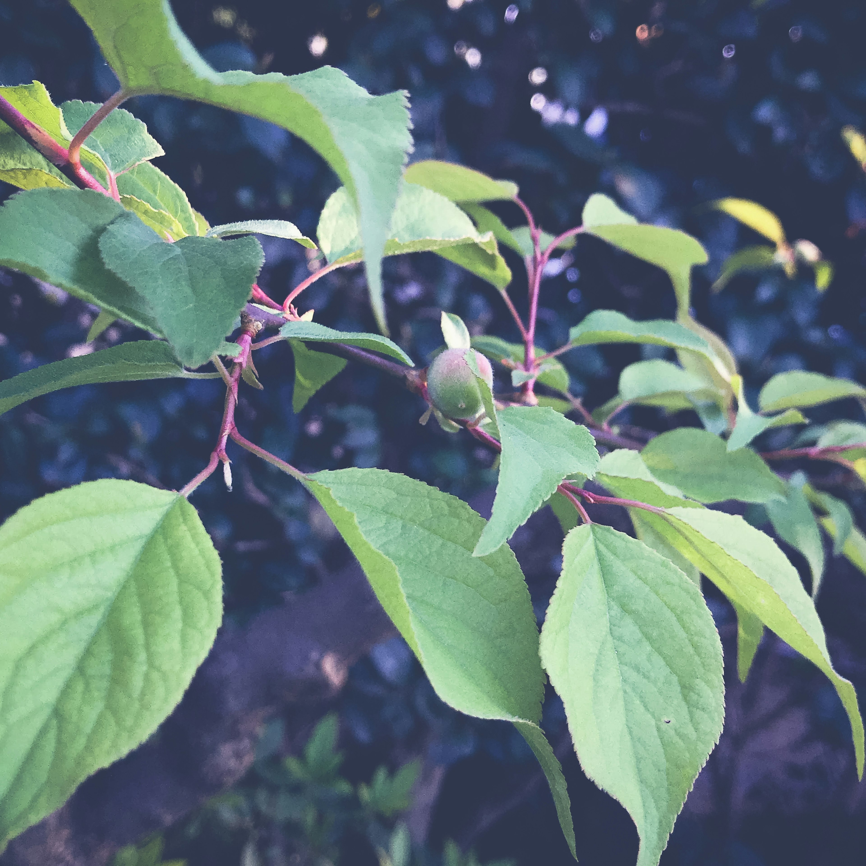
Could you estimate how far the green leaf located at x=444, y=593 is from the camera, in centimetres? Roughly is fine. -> 13 centimetres.
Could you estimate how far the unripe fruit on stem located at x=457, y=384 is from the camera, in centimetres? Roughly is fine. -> 15 centimetres.
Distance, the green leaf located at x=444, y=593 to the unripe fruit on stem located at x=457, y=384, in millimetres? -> Looks like 41 millimetres.
